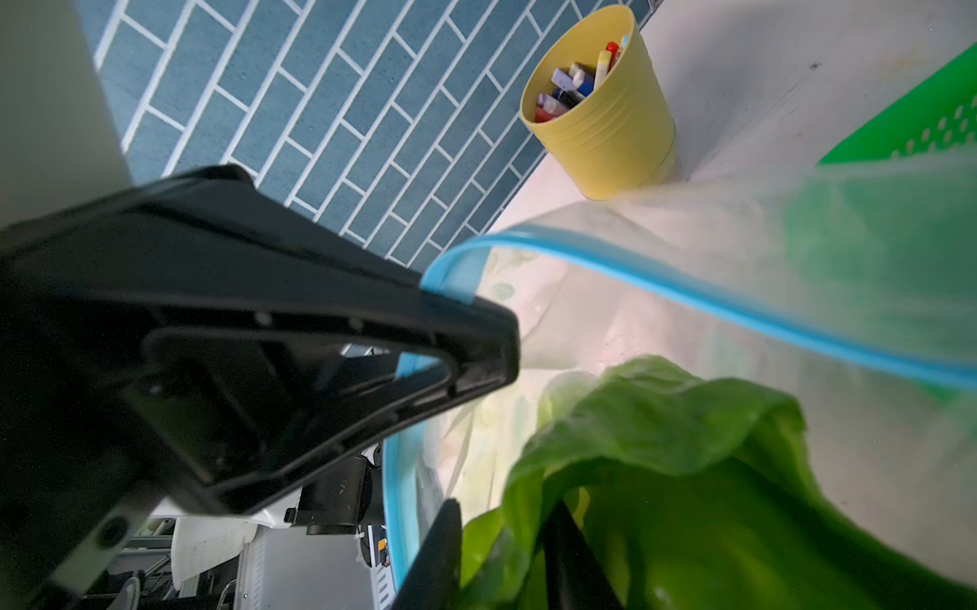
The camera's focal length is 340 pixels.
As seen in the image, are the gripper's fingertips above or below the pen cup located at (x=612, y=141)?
Below.
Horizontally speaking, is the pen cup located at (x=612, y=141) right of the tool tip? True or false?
true
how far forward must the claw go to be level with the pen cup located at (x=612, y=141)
Approx. 27.8cm.
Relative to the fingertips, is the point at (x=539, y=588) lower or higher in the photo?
Lower.
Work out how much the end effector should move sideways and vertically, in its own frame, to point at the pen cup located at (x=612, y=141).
10.4cm to the right; 8.2cm up.
